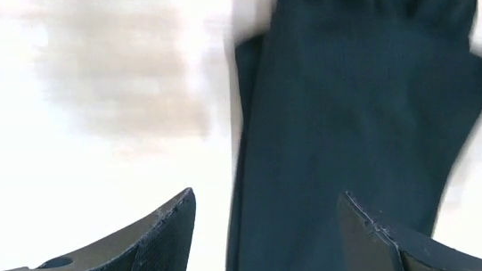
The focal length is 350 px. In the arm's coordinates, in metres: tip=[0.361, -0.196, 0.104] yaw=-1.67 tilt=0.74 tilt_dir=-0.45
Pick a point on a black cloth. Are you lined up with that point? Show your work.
Black cloth: at (366, 90)
Where the gripper would land if lowered vertically: (229, 157)
Offset right in the image ~ 0.098 m
Offset up in the image ~ 0.044 m
Image right, in the arm's axes = (cos(yaw), sin(yaw)) = (cos(-1.67), sin(-1.67)) = (-0.099, -0.995)
Image up, in the arm's axes = (-sin(yaw), cos(yaw)) = (0.995, -0.099)
Move = offset right * image right + offset up * image up = 0.098 * (-0.099, -0.995) + 0.044 * (0.995, -0.099) = (0.034, -0.102) m
New position = tip + move = (0.361, -0.196) + (0.034, -0.102) = (0.395, -0.298) m
Distance to move = sqrt(0.034**2 + (-0.102)**2) = 0.108 m
Lined up (within 0.02 m)? 0.108 >= 0.02, so no
